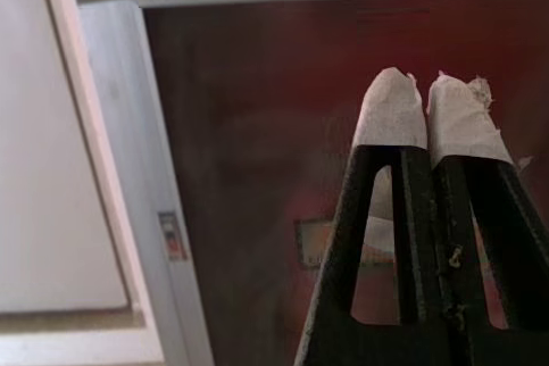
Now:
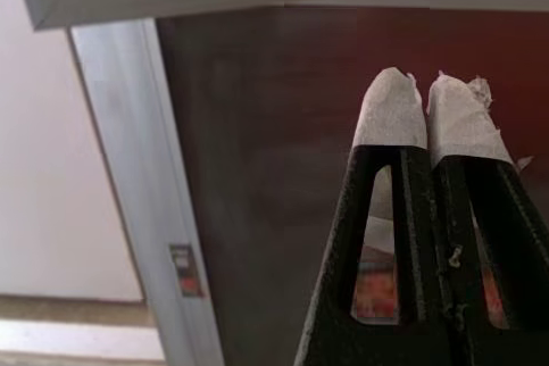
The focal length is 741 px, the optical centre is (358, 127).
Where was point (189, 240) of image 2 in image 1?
[173, 207]
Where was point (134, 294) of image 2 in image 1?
[122, 301]
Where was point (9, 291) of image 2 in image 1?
[8, 310]
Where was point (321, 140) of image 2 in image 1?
[271, 110]
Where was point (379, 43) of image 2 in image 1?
[307, 28]
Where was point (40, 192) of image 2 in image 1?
[38, 208]
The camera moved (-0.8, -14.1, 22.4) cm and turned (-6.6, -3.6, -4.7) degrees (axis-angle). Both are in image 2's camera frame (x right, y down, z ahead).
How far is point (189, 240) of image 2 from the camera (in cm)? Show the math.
Match in image 1: (173, 207)
Lens distortion: small
With the camera's turn undone = (173, 207) rotated by (6.6, 3.6, 4.7) degrees = (220, 108)
Shift in y = 108 - 240 = -132 px
Pixels from centre = 108 - 127 = -19 px
Depth = (focal length * move down - pixels from centre * move ahead) / shift = (741 * (-14.1) - (-19) * 22.4) / (-132) = (-10448.1 - (-425.6)) / (-132) = -10022.5 / (-132) = 75.9 cm
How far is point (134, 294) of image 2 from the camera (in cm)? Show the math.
Match in image 1: (122, 301)
Lens distortion: small
With the camera's turn undone = (122, 301) rotated by (6.6, 3.6, 4.7) degrees = (167, 194)
Shift in y = 194 - 294 = -100 px
Pixels from centre = 194 - 127 = 67 px
Depth = (focal length * move down - pixels from centre * move ahead) / shift = (741 * (-14.1) - 67 * 22.4) / (-100) = (-10448.1 - 1500.8) / (-100) = -11948.9 / (-100) = 119.5 cm
